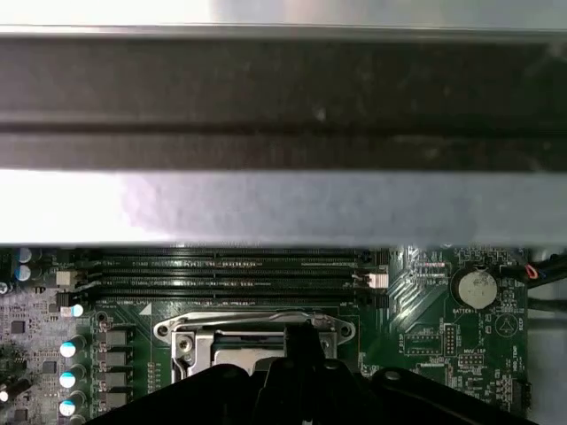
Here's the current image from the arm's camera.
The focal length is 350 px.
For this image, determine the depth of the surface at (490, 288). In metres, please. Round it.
0.18 m.
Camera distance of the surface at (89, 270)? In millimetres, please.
171 mm.
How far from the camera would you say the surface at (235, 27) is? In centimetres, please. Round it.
20 cm.
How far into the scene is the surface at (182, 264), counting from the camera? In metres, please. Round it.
0.18 m.
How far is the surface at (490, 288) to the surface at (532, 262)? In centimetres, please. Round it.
4 cm.
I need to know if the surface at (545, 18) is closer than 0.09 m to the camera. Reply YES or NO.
NO.
